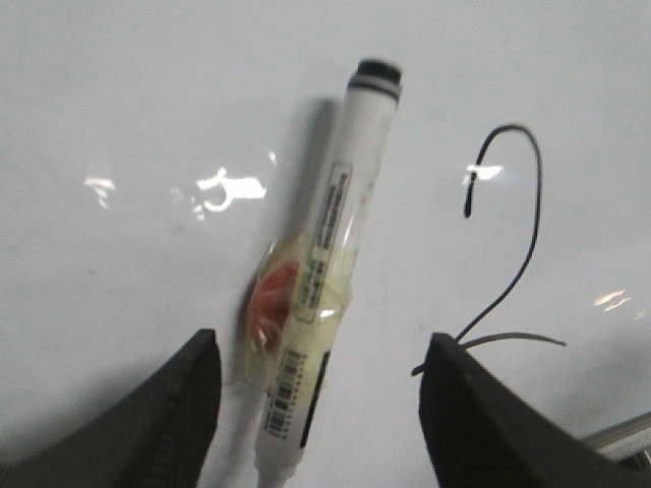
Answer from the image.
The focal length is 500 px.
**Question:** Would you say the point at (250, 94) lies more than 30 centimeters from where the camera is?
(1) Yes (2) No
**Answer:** 2

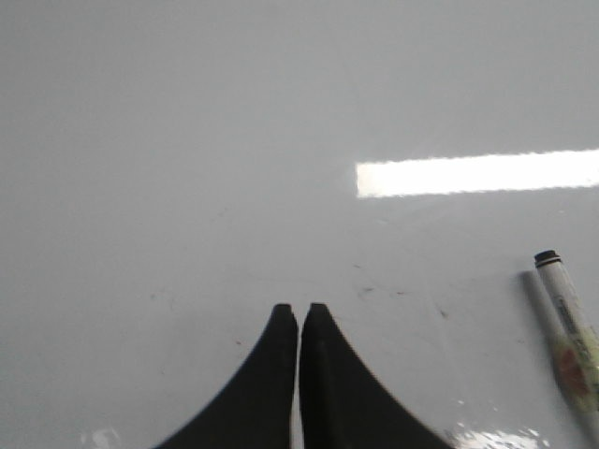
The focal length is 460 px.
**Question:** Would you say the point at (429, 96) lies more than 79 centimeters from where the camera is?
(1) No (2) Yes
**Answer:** 1

